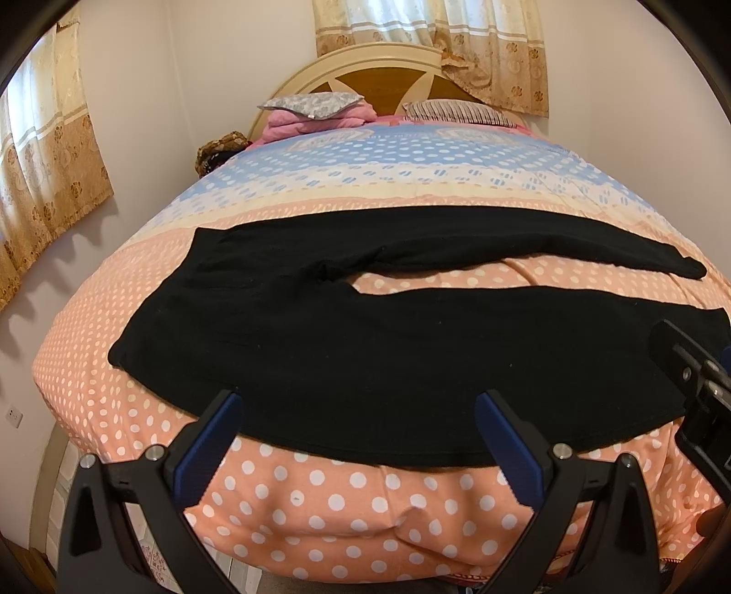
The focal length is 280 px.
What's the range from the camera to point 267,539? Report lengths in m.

0.125 m.

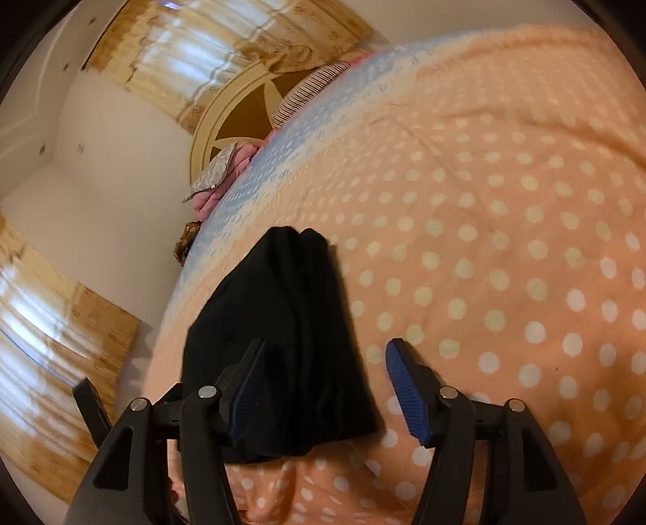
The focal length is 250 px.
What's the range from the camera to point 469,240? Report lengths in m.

0.102 m.

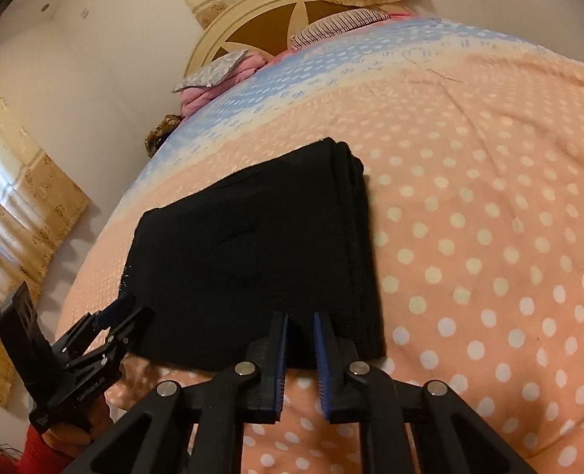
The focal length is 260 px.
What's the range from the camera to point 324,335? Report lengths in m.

0.092 m.

